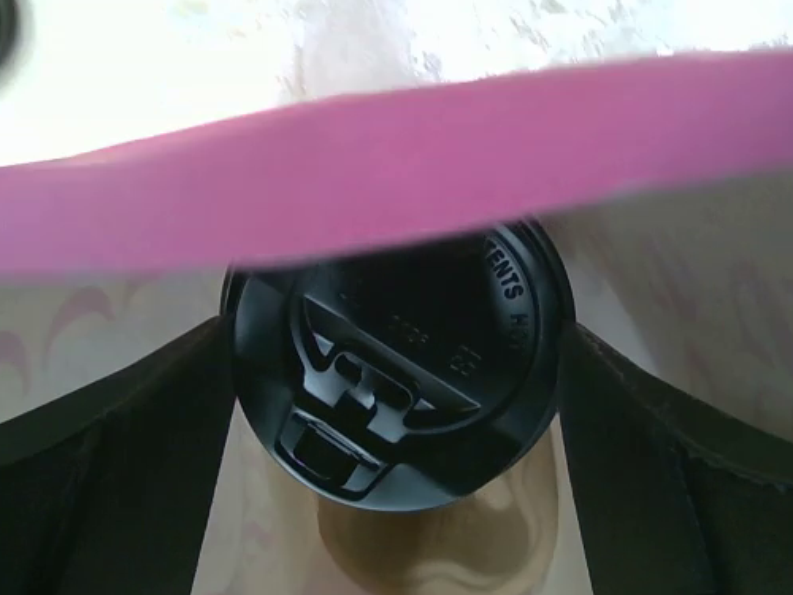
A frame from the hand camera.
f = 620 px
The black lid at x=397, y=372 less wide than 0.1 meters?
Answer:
yes
